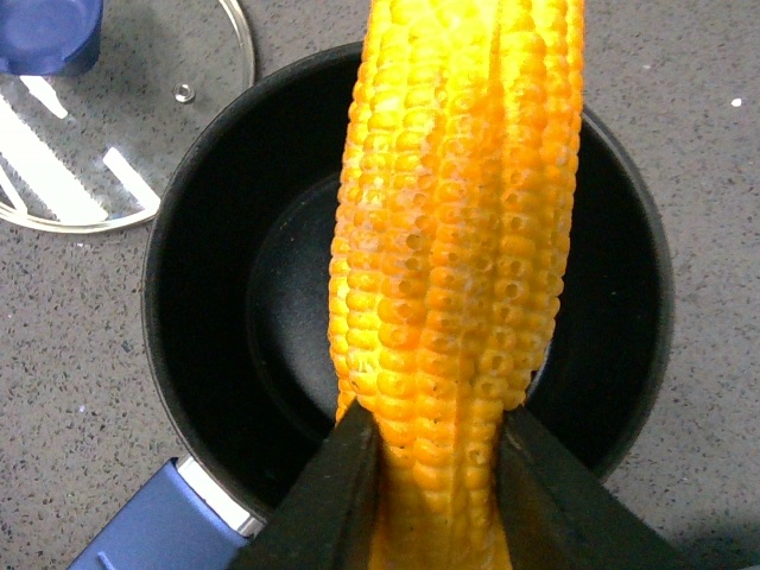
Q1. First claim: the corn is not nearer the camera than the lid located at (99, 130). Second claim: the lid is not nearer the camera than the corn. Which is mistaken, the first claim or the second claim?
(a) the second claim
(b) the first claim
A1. b

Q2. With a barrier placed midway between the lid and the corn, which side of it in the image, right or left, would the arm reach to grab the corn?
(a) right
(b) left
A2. a

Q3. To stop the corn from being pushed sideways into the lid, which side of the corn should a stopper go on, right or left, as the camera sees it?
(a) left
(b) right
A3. a

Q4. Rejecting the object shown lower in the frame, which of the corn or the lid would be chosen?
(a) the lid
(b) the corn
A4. a

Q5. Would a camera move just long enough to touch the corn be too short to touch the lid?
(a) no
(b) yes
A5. b

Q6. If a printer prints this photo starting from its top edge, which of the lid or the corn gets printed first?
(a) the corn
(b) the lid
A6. b

